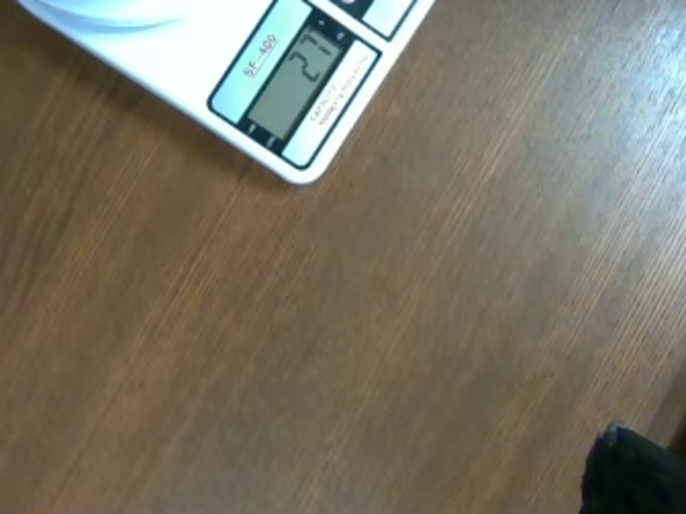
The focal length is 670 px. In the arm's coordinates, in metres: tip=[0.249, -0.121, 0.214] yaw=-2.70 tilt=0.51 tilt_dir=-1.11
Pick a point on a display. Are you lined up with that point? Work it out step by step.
Display: at (311, 60)
Where the gripper would land: (289, 320)
Error right in the picture ≈ 0.009 m
Error up in the picture ≈ 0.122 m
Picture right, in the arm's axes = (cos(yaw), sin(yaw)) = (cos(-2.70), sin(-2.70)) = (-0.904, -0.427)
Picture up, in the arm's axes = (-sin(yaw), cos(yaw)) = (0.427, -0.904)
Move = error right × picture right + error up × picture up = 0.009 × (-0.904, -0.427) + 0.122 × (0.427, -0.904) = (0.044, -0.114) m
Goal = tip + move = (0.249, -0.121) + (0.044, -0.114) = (0.293, -0.235) m
Length of the move = √(0.044² + (-0.114)²) = 0.122 m
Lined up (within 0.02 m)? 0.122 ≥ 0.02, so no
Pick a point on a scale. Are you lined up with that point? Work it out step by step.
Scale: at (260, 31)
Where the gripper would land: (289, 320)
Error right in the picture ≈ -0.015 m
Error up in the picture ≈ 0.133 m
Picture right, in the arm's axes = (cos(yaw), sin(yaw)) = (cos(-2.70), sin(-2.70)) = (-0.904, -0.427)
Picture up, in the arm's axes = (-sin(yaw), cos(yaw)) = (0.427, -0.904)
Move = error right × picture right + error up × picture up = -0.015 × (-0.904, -0.427) + 0.133 × (0.427, -0.904) = (0.070, -0.114) m
Goal = tip + move = (0.249, -0.121) + (0.070, -0.114) = (0.319, -0.235) m
Length of the move = √(0.070² + (-0.114)²) = 0.134 m
Lined up (within 0.02 m)? 0.134 ≥ 0.02, so no
